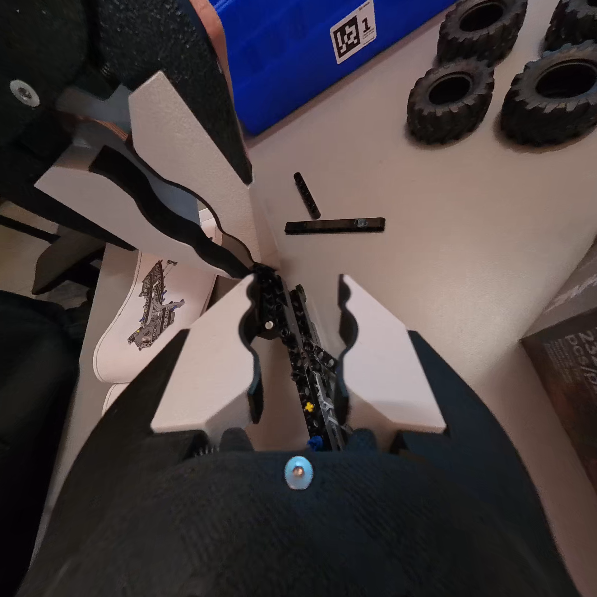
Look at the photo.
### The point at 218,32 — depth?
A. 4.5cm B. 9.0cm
B

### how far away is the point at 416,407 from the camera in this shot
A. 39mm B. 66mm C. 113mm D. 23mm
B

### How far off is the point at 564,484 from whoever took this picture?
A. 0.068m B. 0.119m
B

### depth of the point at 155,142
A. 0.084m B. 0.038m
A

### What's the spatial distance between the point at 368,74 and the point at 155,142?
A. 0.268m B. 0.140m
A

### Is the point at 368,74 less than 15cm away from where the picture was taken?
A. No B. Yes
A

